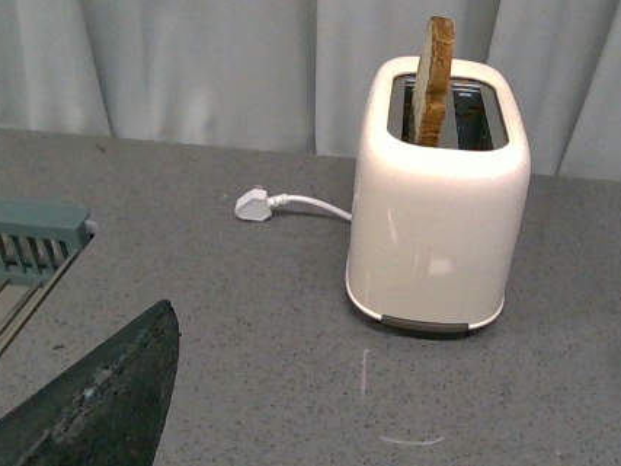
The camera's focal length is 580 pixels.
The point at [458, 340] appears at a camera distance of 47.7cm.
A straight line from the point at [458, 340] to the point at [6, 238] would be 46.6cm long.
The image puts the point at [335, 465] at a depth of 38.9cm.
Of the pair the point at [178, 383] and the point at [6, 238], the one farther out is the point at [6, 238].
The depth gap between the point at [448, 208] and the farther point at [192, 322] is 9.6cm.
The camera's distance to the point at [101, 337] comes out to 48.9cm.
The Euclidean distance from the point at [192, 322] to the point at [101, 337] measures 7.2cm.
